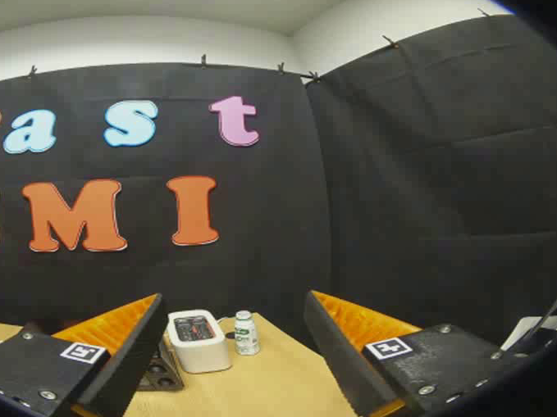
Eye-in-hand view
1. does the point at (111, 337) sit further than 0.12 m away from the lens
no
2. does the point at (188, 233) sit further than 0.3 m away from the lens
yes
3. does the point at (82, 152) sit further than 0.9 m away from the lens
no
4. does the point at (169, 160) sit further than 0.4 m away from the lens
yes
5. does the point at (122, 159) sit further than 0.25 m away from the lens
yes
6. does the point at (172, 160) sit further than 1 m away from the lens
no
